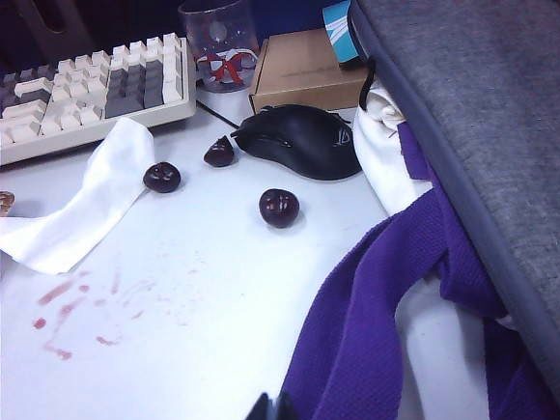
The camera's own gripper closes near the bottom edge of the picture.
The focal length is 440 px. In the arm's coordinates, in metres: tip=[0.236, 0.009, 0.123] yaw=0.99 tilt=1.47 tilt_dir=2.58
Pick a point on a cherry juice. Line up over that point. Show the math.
Cherry juice: pixel (67, 310)
Where the gripper would land: below the picture
Error right in the picture ~ -0.175 m
Error up in the picture ~ 0.140 m
Picture right, in the arm's axes = (cos(yaw), sin(yaw)) = (cos(0.99), sin(0.99)) = (0.549, 0.836)
Picture up, in the arm's axes = (-sin(yaw), cos(yaw)) = (-0.836, 0.549)
Move = error right * picture right + error up * picture up = -0.175 * (0.549, 0.836) + 0.140 * (-0.836, 0.549) = (-0.213, -0.069) m
New position = tip + move = (0.236, 0.009) + (-0.213, -0.069) = (0.023, -0.060) m
Distance to move = sqrt((-0.213)**2 + (-0.069)**2) = 0.224 m
Lined up to begin with (within 0.02 m)? 0.224 >= 0.02, so no
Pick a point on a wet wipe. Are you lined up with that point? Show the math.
Wet wipe: pixel (87, 208)
Where the gripper would land: below the picture
Error right in the picture ~ -0.196 m
Error up in the picture ~ 0.237 m
Picture right, in the arm's axes = (cos(yaw), sin(yaw)) = (cos(0.99), sin(0.99)) = (0.549, 0.836)
Picture up, in the arm's axes = (-sin(yaw), cos(yaw)) = (-0.836, 0.549)
Move = error right * picture right + error up * picture up = -0.196 * (0.549, 0.836) + 0.237 * (-0.836, 0.549) = (-0.306, -0.034) m
New position = tip + move = (0.236, 0.009) + (-0.306, -0.034) = (-0.070, -0.025) m
Distance to move = sqrt((-0.306)**2 + (-0.034)**2) = 0.308 m
Lined up (within 0.02 m)? 0.308 >= 0.02, so no
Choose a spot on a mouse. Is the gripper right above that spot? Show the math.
Mouse: pixel (299, 140)
Where the gripper would land: below the picture
Error right in the picture ~ -0.021 m
Error up in the picture ~ 0.274 m
Picture right, in the arm's axes = (cos(yaw), sin(yaw)) = (cos(0.99), sin(0.99)) = (0.549, 0.836)
Picture up, in the arm's axes = (-sin(yaw), cos(yaw)) = (-0.836, 0.549)
Move = error right * picture right + error up * picture up = -0.021 * (0.549, 0.836) + 0.274 * (-0.836, 0.549) = (-0.241, 0.133) m
New position = tip + move = (0.236, 0.009) + (-0.241, 0.133) = (-0.005, 0.142) m
Distance to move = sqrt((-0.241)**2 + 0.133**2) = 0.275 m
Lined up (within 0.02 m)? 0.275 >= 0.02, so no
